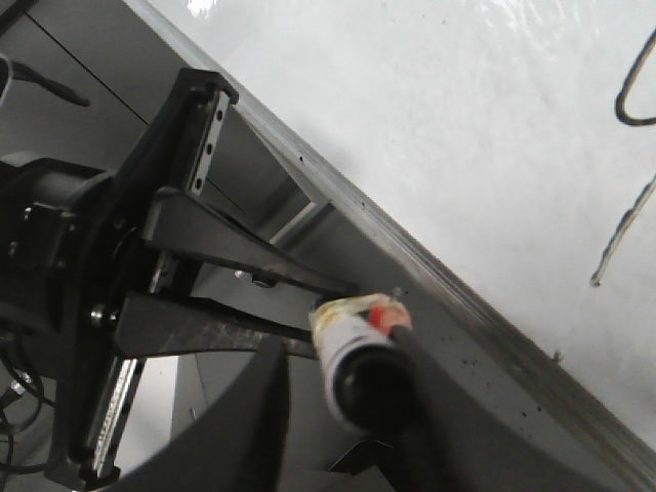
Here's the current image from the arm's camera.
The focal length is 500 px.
- Which is nearer to us in this shot, the point at (480, 43) or the point at (135, 354)?
- The point at (135, 354).
- The point at (124, 318) is how far from the camera? No need to be exact.
- Approximately 17 centimetres.
- Could you estimate how far the point at (613, 453) is from the camera? No need to be exact.
- Approximately 19 centimetres.
- Along the viewing direction, how far away is the point at (252, 239)? No need to be exact.
- Approximately 18 centimetres.
- Tell me the distance from the viewpoint to the point at (177, 187). No need to be exact.
- Approximately 19 centimetres.
- How far away does the point at (46, 202) sit from the point where this was shot? No need to be exact.
- Approximately 18 centimetres.
- How far is the point at (135, 354) to the point at (177, 187)? No need to be exact.
- Approximately 6 centimetres.
